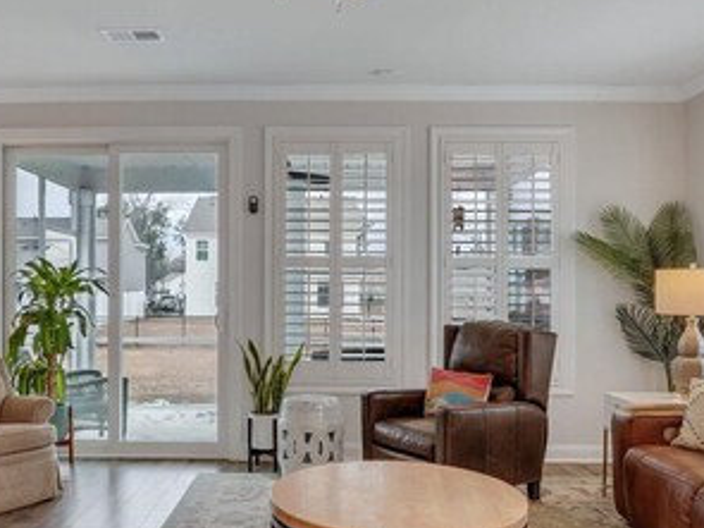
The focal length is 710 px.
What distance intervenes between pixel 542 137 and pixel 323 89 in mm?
1586

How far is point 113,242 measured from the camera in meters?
5.05

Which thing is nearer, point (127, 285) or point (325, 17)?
point (325, 17)

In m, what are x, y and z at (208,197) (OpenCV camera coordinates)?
(-1.05, -0.48, 5.12)

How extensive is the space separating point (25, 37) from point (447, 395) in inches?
125

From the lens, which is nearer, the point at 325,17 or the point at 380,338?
the point at 325,17

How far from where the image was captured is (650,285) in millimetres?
4922

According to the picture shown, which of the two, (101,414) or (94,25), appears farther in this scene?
(101,414)

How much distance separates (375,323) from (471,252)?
2.78 feet

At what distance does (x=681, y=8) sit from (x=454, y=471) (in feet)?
8.69

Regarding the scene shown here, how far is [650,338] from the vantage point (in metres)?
4.83

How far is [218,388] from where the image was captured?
16.6 feet

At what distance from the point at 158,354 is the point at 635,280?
3389mm

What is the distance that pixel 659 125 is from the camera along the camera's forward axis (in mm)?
5193

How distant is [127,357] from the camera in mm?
5074

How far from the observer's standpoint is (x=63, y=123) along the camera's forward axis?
502cm

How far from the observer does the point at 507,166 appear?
5137 millimetres

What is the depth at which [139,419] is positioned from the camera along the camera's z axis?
5074mm

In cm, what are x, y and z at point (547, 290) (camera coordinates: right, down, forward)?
(138, 19, 514)

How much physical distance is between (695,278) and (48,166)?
434 centimetres

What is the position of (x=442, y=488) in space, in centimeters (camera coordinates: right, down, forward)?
(33, 84, 265)
